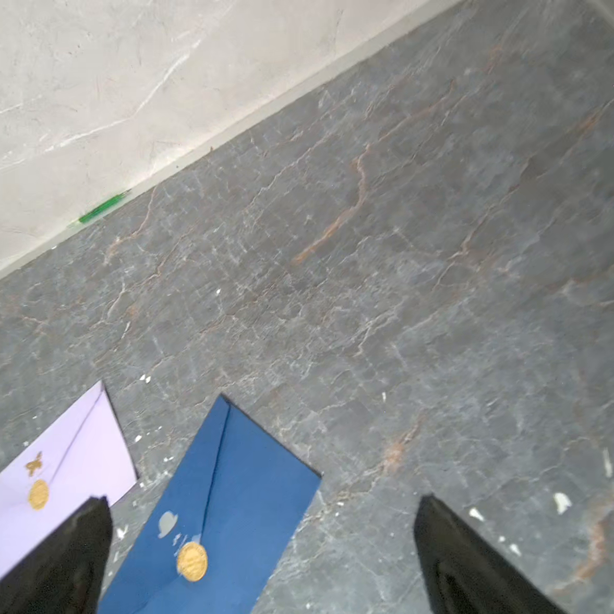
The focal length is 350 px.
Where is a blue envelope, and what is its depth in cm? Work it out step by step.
Pixel: (236, 498)
Edges: (155, 508), (271, 575)
Apparent size = sqrt((271 - 155)**2 + (575 - 508)**2) = 134 px
Actual size ~ 11.1 cm
Depth = focal length * actual size / apparent size = 350 * 11.1 / 134 = 29.0 cm
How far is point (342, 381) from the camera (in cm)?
27.5
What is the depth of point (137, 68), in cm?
32.6
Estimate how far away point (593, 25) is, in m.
0.277
